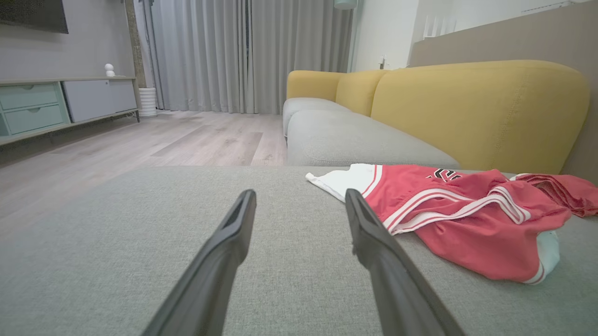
**Question:** Quick one: depth of the jersey seen at (x=448, y=210), in inches?
**Answer:** 10.7

**Question:** Which one is more in the foreground, the surface at (x=466, y=304) or the surface at (x=179, y=202)?
**Answer:** surface at (x=466, y=304)

**Question:** Looking at this photo, what's the depth of the surface at (x=370, y=29), in inches?
**Answer:** 99.9

**Question:** how far the surface at (x=179, y=202) from the jersey seen at (x=448, y=210)
Report lengths in inches.
**Answer:** 14.3

**Question:** Work out how far the surface at (x=368, y=259) is from the camera's viewpoint. Report lengths in inches.
**Answer:** 3.0

**Question:** the surface at (x=166, y=26) or the surface at (x=392, y=60) nearer to camera
**Answer:** surface at (x=392, y=60)

**Question:** For the log: distance between the surface at (x=466, y=304) and the surface at (x=396, y=144), in inches?
**Answer:** 26.1

